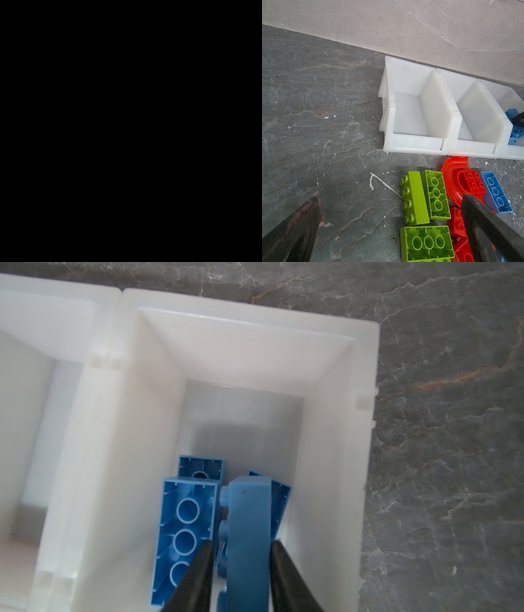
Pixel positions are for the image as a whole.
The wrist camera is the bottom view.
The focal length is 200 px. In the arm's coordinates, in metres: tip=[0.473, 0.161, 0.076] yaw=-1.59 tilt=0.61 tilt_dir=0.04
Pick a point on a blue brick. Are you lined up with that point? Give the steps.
Blue brick: at (247, 529)
Where the gripper would land if lowered vertically: (241, 549)
Offset right in the picture ≈ 0.003 m
Offset up in the picture ≈ 0.013 m
Picture right, in the arm's axes = (cos(yaw), sin(yaw)) = (cos(-1.59), sin(-1.59)) = (-0.019, -1.000)
Picture up, in the arm's axes = (-sin(yaw), cos(yaw)) = (1.000, -0.019)
Move = offset right × picture right + offset up × picture up = 0.003 × (-0.019, -1.000) + 0.013 × (1.000, -0.019) = (0.013, -0.003) m
New position = tip + move = (0.473, 0.161) + (0.013, -0.003) = (0.486, 0.158) m
Distance to move = √(0.013² + (-0.003)²) = 0.013 m
Lined up (within 0.02 m)? 0.013 < 0.02, so yes
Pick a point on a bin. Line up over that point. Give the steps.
Bin: at (247, 332)
Where the gripper would land if lowered vertically: (241, 549)
Offset right in the picture ≈ 0.003 m
Offset up in the picture ≈ 0.099 m
Picture right, in the arm's axes = (cos(yaw), sin(yaw)) = (cos(-1.59), sin(-1.59)) = (-0.019, -1.000)
Picture up, in the arm's axes = (-sin(yaw), cos(yaw)) = (1.000, -0.019)
Move = offset right × picture right + offset up × picture up = 0.003 × (-0.019, -1.000) + 0.099 × (1.000, -0.019) = (0.099, -0.005) m
New position = tip + move = (0.473, 0.161) + (0.099, -0.005) = (0.572, 0.156) m
Distance to move = √(0.099² + (-0.005)²) = 0.099 m
Already lined up (within 0.02 m)? 0.099 ≥ 0.02, so no
